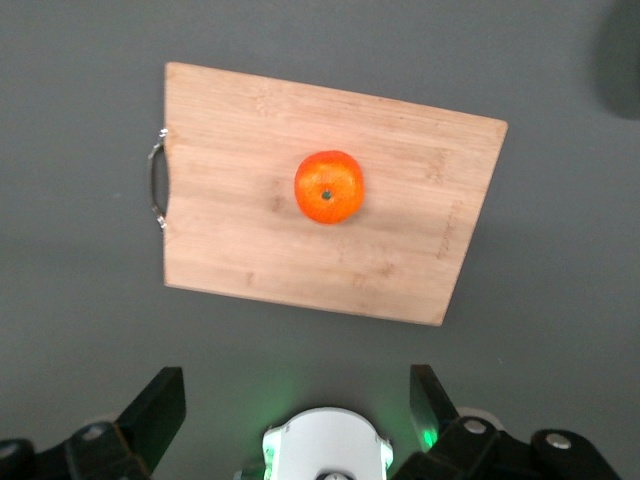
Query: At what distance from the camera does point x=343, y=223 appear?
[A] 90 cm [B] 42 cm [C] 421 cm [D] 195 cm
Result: B
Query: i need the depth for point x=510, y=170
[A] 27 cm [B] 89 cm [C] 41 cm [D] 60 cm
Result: C
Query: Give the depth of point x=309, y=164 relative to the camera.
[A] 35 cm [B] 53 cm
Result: A
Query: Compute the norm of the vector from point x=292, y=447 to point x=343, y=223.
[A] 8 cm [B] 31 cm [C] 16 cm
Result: B
